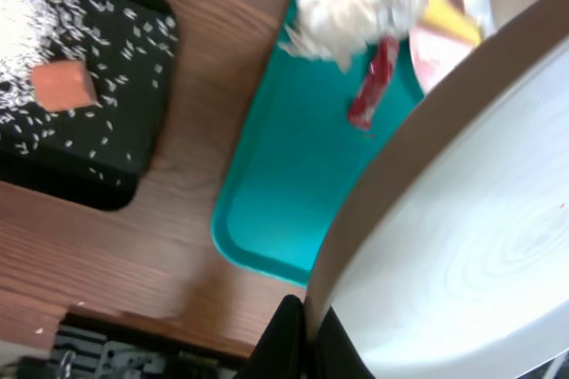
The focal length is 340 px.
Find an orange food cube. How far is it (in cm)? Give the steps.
Location: (64, 81)
Endpoints: (58, 61), (67, 108)
Size in pixels = sqrt((67 - 58)^2 + (108 - 61)^2) = 48 px
Real size ≈ 3.8 cm
Depth = focal length * real size / size in pixels = 340 * 3.8 / 48 = 26.9 cm
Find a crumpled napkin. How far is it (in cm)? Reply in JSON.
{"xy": [352, 21], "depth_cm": 25.5}
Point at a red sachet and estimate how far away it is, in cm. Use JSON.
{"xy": [371, 81], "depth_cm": 31.4}
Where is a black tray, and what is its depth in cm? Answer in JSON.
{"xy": [83, 158], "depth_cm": 32.3}
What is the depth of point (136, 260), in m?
0.364
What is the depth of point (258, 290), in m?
0.390
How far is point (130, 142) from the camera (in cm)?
32.3
